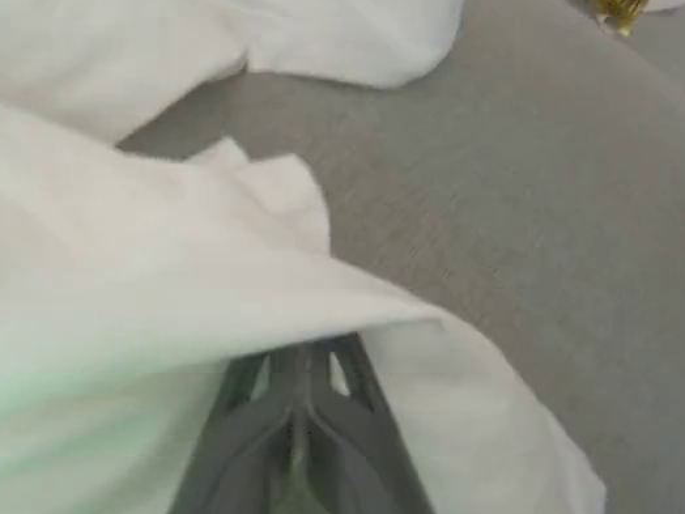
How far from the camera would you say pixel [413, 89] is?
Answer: 0.272 metres
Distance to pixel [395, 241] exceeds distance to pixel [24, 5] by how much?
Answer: 0.062 metres
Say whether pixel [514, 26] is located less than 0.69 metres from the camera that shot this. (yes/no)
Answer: yes
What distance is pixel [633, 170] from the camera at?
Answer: 0.298 metres
